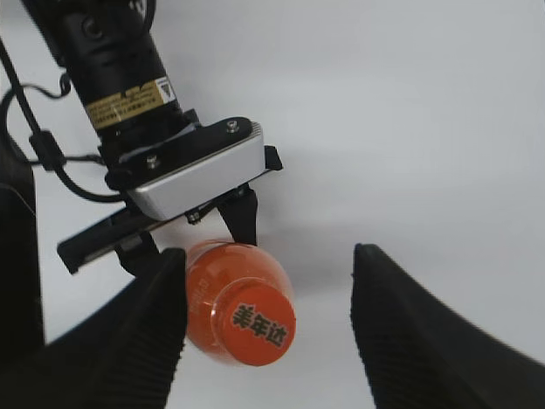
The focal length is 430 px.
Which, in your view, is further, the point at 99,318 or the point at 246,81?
the point at 246,81

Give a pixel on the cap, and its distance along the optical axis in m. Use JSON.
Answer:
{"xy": [259, 322], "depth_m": 0.162}

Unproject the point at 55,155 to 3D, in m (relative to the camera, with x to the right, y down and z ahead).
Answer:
(-0.144, -0.032, 0.287)

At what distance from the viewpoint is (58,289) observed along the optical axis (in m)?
0.371

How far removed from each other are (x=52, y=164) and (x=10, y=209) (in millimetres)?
154

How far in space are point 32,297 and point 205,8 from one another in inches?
12.49

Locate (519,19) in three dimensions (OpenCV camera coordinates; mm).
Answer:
(288, -216, 493)

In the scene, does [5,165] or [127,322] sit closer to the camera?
[127,322]

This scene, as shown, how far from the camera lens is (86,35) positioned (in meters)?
0.240

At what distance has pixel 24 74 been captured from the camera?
0.383 meters

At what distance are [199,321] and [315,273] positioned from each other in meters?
0.234

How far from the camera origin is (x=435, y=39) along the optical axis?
46.9 centimetres

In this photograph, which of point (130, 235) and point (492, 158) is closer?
point (130, 235)

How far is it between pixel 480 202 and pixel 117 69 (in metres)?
0.378

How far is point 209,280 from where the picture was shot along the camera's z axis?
0.200m

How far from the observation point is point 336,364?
1.321 ft

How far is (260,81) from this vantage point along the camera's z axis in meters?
0.426

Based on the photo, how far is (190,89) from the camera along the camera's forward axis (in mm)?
412
